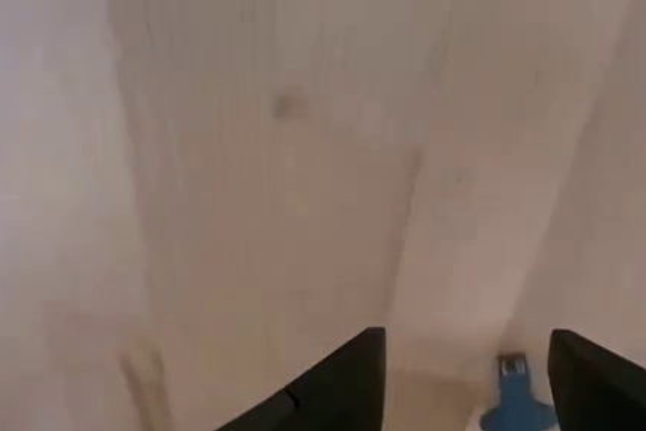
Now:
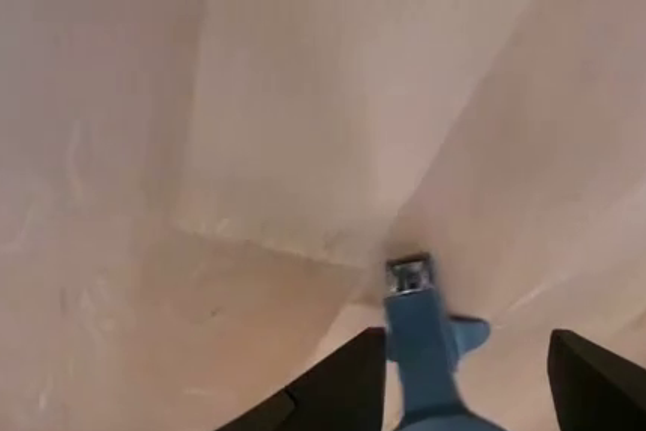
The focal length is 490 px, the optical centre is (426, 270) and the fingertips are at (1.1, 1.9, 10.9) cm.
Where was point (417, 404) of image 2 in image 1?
out of view
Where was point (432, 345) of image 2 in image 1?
[529, 414]
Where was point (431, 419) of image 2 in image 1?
out of view
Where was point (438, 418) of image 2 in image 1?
out of view
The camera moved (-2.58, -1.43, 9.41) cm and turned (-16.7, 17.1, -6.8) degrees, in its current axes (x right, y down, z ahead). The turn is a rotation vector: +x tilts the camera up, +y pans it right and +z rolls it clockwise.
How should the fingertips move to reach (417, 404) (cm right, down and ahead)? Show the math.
Same point in image 1: out of view, so can't triangulate
Estimated depth ≈ 11.3 cm
Right of the camera = (x - centre x) × depth / focal length = (417 - 426) × 11.3 / 490 = -0.2 cm
Down from the camera = (y - centre y) × depth / focal length = (404 - 270) × 11.3 / 490 = 3.1 cm
Offset = (right, down, depth) - fingertips = (-0.2, 3.1, 11.3) - (1.1, 1.9, 10.9) = (-1.3, 1.2, 0.4) cm
Between the fingers? maybe
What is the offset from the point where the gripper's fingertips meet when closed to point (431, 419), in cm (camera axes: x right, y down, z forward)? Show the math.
Same point in image 1: out of view, so can't triangulate
Estimated depth ≈ 11.2 cm
Right of the camera = (x - centre x) × depth / focal length = (431 - 426) × 11.2 / 490 = 0.1 cm
Down from the camera = (y - centre y) × depth / focal length = (419 - 270) × 11.2 / 490 = 3.4 cm
Offset = (right, down, depth) - fingertips = (0.1, 3.4, 11.2) - (1.1, 1.9, 10.9) = (-1.0, 1.5, 0.3) cm
Between the fingers? maybe
